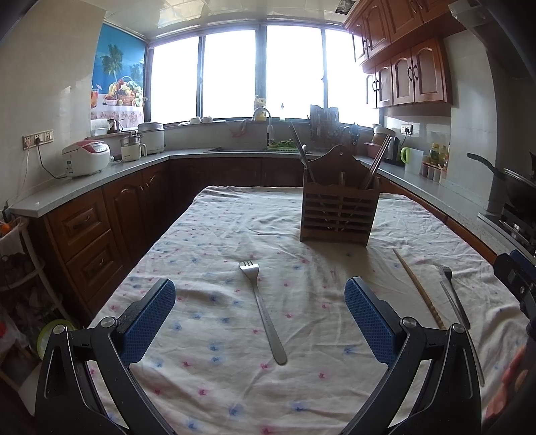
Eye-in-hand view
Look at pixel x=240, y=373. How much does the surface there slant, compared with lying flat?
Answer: about 0°
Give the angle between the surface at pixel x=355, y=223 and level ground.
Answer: about 90°
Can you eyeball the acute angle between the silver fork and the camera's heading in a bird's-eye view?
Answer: about 20°
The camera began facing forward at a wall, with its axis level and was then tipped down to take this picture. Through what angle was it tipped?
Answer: about 24°
